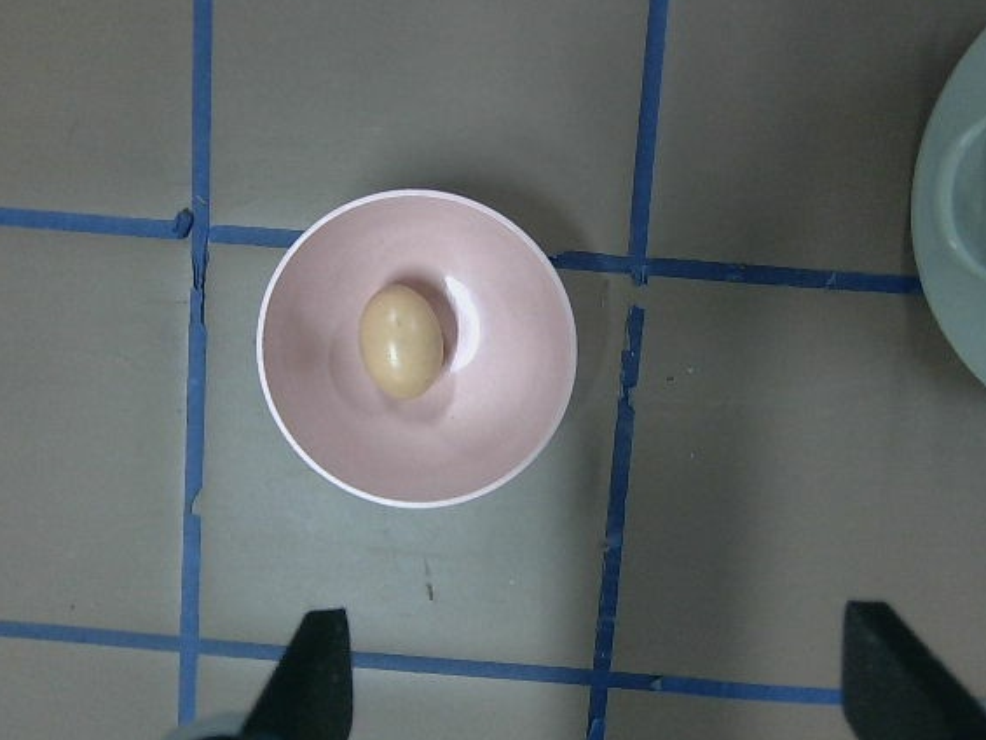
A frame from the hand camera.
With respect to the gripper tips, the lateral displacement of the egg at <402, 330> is 7.5 centimetres left.
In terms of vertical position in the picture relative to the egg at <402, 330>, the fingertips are further down.
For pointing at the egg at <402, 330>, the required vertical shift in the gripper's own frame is up.
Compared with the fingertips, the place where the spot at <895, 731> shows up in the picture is lower.
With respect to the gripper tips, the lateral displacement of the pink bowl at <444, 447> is 5.7 centimetres left.
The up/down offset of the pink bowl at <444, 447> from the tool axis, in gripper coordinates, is 2.8 centimetres down.
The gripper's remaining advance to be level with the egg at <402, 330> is 24.6 centimetres.
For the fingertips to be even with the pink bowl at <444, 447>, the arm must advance 26.2 centimetres.
